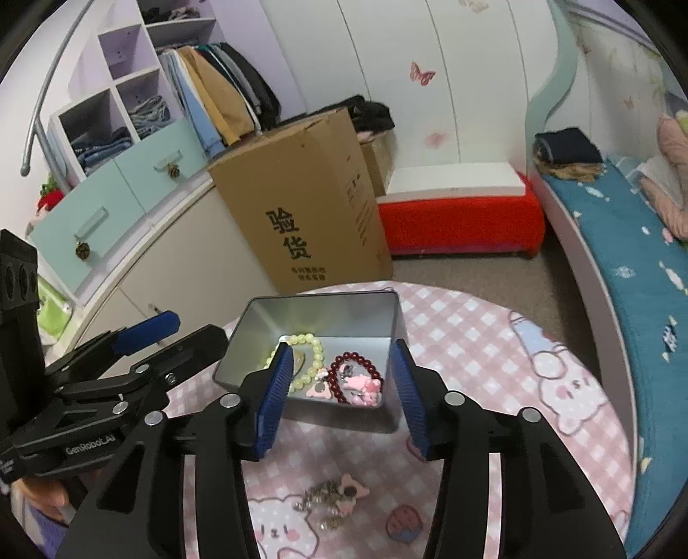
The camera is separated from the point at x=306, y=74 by 1040 millimeters.
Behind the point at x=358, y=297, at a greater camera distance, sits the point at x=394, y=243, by 1052 millimeters.
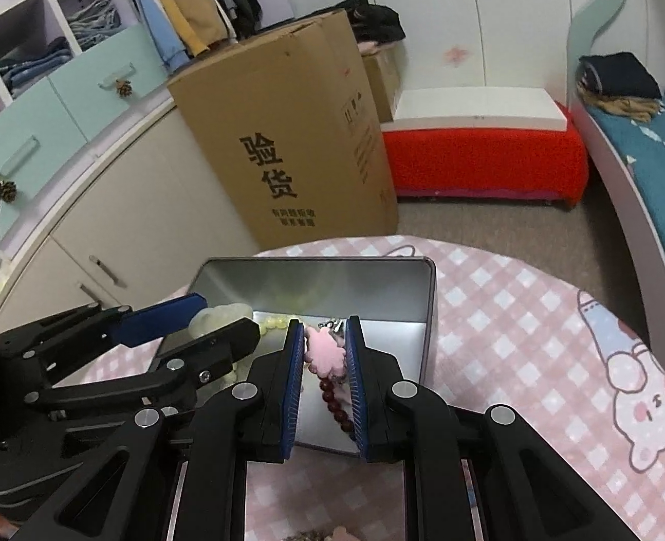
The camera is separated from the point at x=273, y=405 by 73 millimeters.
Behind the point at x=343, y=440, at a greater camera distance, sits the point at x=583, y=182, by 722 millimeters.
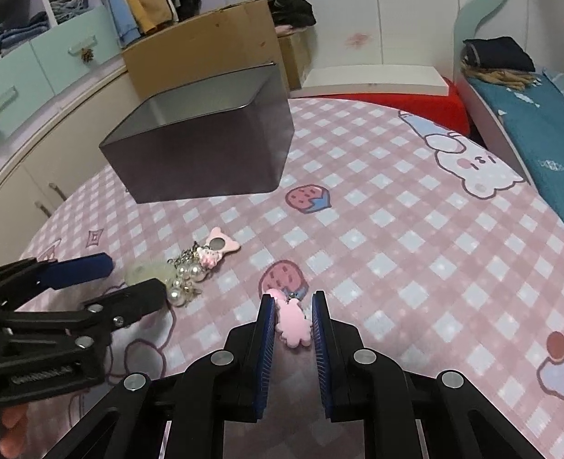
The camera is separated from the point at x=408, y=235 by 153 millimeters.
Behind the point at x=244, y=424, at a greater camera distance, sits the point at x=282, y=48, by 891 millimeters.
